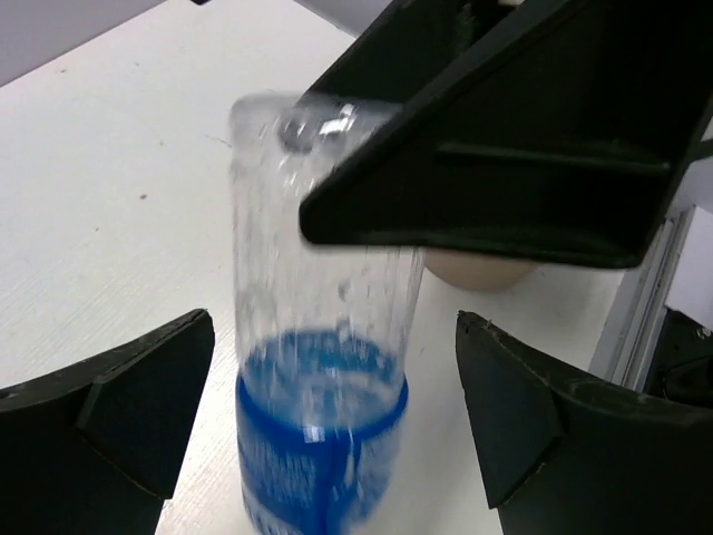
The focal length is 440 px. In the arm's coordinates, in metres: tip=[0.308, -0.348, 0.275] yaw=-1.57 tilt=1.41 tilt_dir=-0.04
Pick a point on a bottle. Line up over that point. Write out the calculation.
Bottle: pixel (291, 422)
Going straight down, the gripper lands at: (332, 320)
Error right in the picture ≈ -0.011 m
Error up in the picture ≈ -0.031 m
Picture right, in the arm's axes = (cos(yaw), sin(yaw)) = (cos(-1.57), sin(-1.57)) = (0.001, -1.000)
Picture up, in the arm's axes = (-sin(yaw), cos(yaw)) = (1.000, 0.001)
Move = error right * picture right + error up * picture up = -0.011 * (0.001, -1.000) + (-0.031) * (1.000, 0.001) = (-0.031, 0.011) m
Goal = tip + move = (0.308, -0.348) + (-0.031, 0.011) = (0.277, -0.337) m
Length of the move = sqrt((-0.031)^2 + 0.011^2) = 0.033 m
Lined up to begin with (within 0.02 m)? 0.033 >= 0.02, so no
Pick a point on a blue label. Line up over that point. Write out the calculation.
Blue label: pixel (310, 484)
Going straight down, the gripper lands at: (332, 320)
Error right in the picture ≈ -0.002 m
Error up in the picture ≈ -0.049 m
Picture right, in the arm's axes = (cos(yaw), sin(yaw)) = (cos(-1.57), sin(-1.57)) = (0.001, -1.000)
Picture up, in the arm's axes = (-sin(yaw), cos(yaw)) = (1.000, 0.001)
Move = error right * picture right + error up * picture up = -0.002 * (0.001, -1.000) + (-0.049) * (1.000, 0.001) = (-0.049, 0.002) m
Goal = tip + move = (0.308, -0.348) + (-0.049, 0.002) = (0.259, -0.346) m
Length of the move = sqrt((-0.049)^2 + 0.002^2) = 0.049 m
Lined up to begin with (within 0.02 m)? 0.049 >= 0.02, so no
